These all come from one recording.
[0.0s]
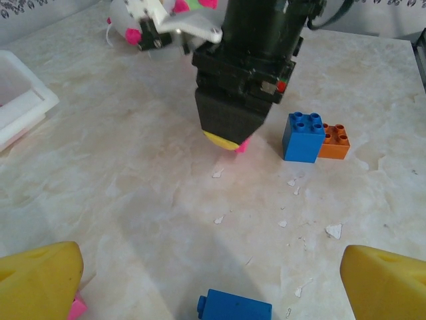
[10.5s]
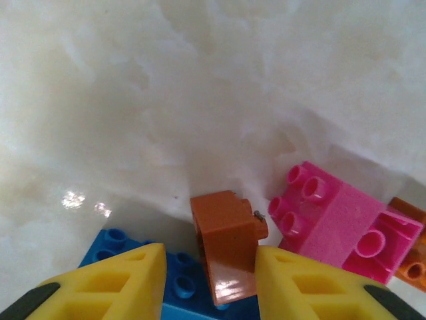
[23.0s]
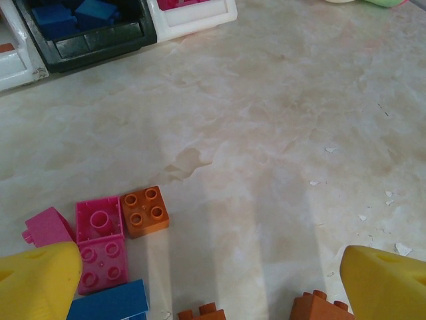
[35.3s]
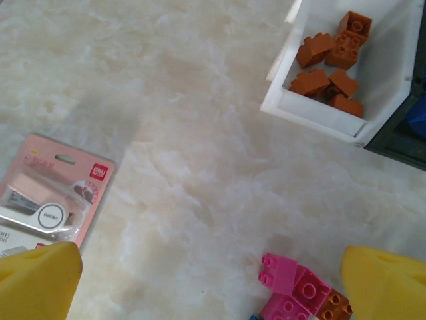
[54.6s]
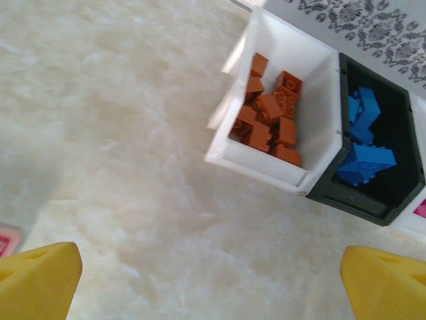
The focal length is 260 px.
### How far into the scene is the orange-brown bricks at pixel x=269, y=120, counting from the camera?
30.2 cm.

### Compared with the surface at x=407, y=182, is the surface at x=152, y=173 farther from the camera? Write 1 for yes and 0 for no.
0

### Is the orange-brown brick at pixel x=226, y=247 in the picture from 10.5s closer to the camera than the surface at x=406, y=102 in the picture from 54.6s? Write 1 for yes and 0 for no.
1

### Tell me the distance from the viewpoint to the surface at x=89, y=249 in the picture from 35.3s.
25.2 cm.

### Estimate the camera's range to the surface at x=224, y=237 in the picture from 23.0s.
22.1 cm.

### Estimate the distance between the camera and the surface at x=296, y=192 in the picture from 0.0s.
24.5 cm.

